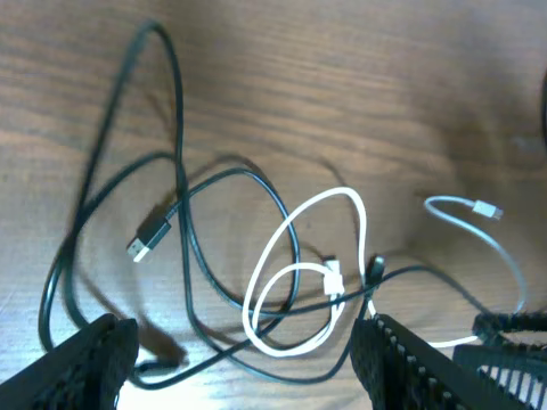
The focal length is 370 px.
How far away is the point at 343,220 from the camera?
30.8cm

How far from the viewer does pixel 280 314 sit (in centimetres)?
27.9

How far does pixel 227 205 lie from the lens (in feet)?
0.889

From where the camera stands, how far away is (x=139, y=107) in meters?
0.251

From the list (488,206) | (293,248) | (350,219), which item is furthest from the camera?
(488,206)

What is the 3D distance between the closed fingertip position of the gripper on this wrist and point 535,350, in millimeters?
174

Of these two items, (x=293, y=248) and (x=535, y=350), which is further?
(x=293, y=248)

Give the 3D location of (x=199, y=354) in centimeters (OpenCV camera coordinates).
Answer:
(-5.2, 10.6, 25.8)

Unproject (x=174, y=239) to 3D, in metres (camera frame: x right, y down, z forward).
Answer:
(-0.069, 0.024, 0.255)

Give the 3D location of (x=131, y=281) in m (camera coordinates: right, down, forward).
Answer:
(-0.096, 0.052, 0.243)

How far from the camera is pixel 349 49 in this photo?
0.319 metres

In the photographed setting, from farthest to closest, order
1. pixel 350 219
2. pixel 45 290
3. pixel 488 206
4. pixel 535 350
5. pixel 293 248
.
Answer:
1. pixel 488 206
2. pixel 350 219
3. pixel 293 248
4. pixel 45 290
5. pixel 535 350

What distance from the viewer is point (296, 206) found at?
0.293 m

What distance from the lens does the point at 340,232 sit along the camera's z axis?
30.6cm

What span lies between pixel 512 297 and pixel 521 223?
7.4 centimetres

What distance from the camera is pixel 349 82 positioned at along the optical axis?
31.8cm

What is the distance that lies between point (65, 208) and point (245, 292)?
13.6 cm

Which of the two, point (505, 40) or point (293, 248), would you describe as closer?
point (293, 248)

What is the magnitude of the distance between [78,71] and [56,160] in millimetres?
62

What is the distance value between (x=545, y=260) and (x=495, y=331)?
19.6 cm

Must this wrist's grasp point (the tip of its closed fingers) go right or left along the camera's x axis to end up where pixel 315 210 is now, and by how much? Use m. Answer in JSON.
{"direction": "right", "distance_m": 0.040}

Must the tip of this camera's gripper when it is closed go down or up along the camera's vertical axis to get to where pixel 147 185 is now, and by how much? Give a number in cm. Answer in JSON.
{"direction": "up", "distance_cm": 4.8}

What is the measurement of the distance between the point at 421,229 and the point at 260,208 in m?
0.153

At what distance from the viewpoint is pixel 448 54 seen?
1.188ft

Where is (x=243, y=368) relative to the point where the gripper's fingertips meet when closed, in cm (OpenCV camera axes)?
(-1.5, 8.6, 17.4)

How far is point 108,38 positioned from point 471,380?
0.897ft
